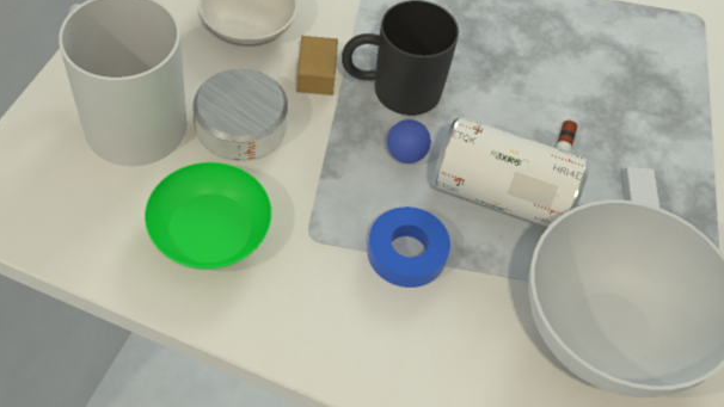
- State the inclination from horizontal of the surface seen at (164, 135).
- 89 deg.
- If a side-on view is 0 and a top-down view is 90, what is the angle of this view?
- 56 deg.
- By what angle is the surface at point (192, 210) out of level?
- 0 deg.
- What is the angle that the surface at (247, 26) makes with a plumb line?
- 90 deg.
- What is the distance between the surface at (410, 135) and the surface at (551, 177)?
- 128 mm.
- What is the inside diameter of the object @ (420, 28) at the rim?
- 67 mm.
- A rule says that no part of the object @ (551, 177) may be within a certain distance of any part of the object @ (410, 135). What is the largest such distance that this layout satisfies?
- 13 mm.
